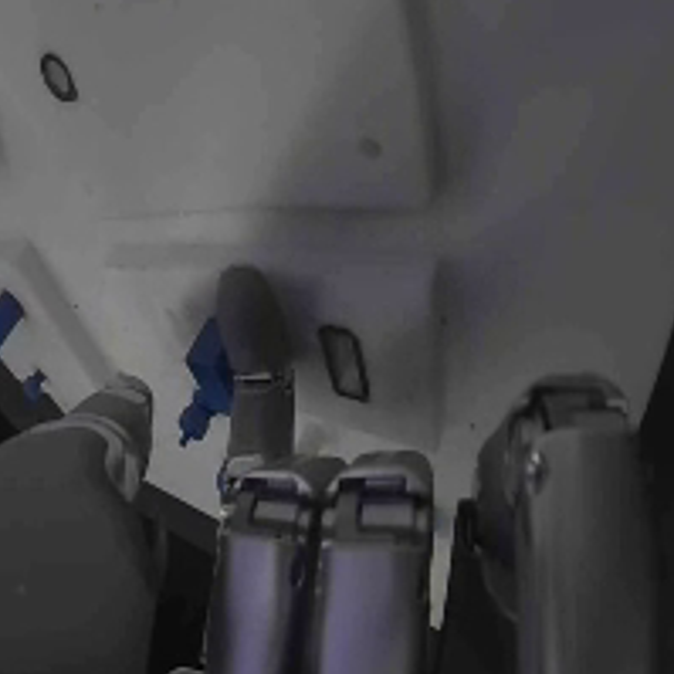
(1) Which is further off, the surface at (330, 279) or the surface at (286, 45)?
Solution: The surface at (330, 279)
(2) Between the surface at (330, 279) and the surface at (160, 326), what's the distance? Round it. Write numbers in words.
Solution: Eight centimetres
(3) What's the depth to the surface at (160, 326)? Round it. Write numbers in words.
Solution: Sixteen centimetres
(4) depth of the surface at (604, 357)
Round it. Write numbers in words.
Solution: Ten centimetres
